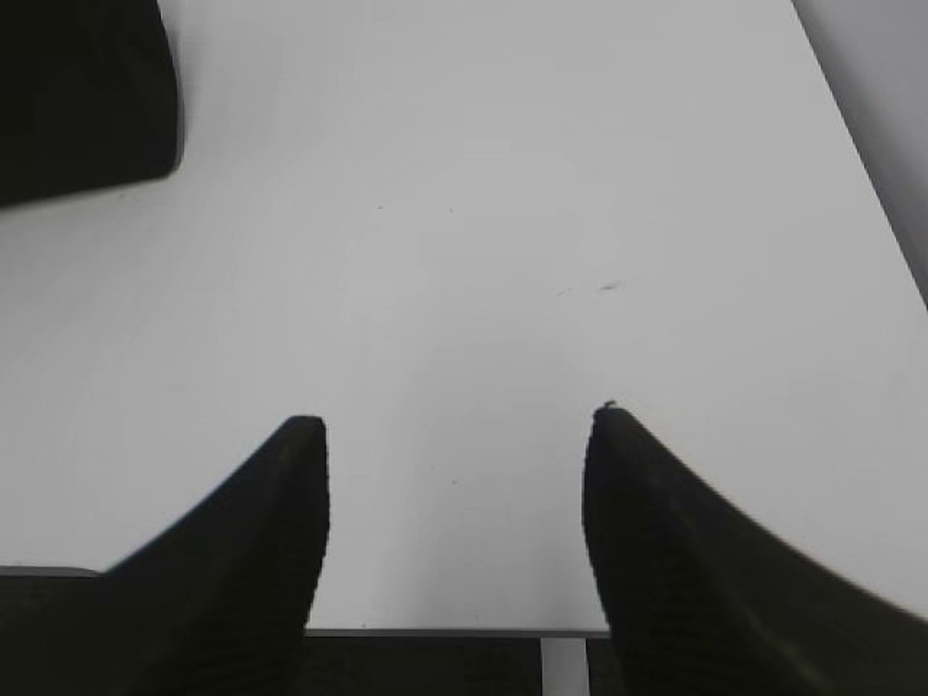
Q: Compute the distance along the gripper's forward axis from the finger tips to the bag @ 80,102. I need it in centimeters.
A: 30.1 cm.
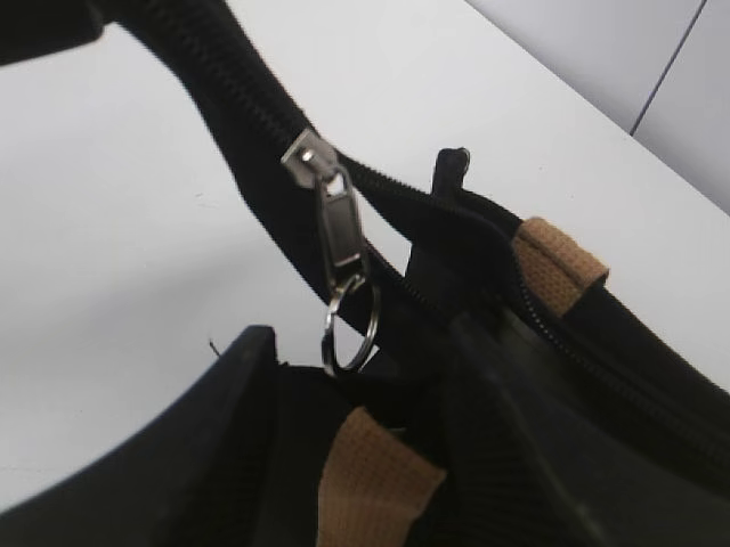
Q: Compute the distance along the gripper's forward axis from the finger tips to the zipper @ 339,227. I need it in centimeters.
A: 1.2 cm.
